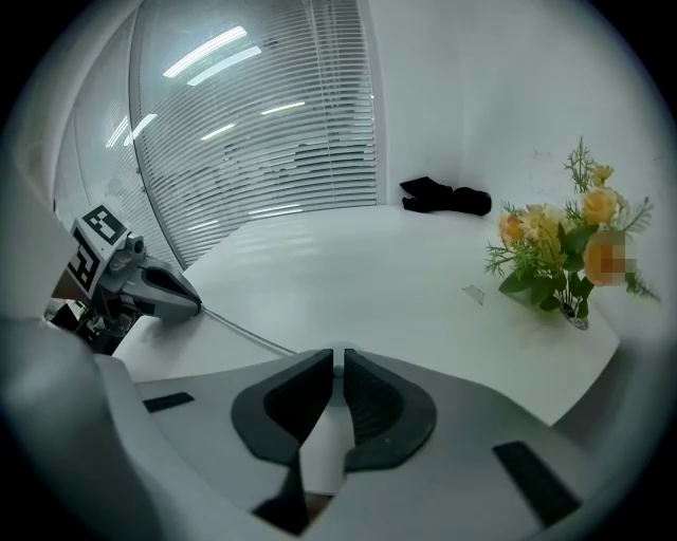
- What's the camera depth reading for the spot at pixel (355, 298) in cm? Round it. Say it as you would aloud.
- Eighteen centimetres
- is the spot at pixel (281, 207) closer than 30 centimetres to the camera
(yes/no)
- No
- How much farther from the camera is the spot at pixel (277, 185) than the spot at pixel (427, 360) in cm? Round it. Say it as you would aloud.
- Thirty-nine centimetres
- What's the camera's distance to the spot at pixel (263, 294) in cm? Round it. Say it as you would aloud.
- Twenty centimetres
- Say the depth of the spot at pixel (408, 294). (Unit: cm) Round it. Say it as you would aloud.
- Seventeen centimetres
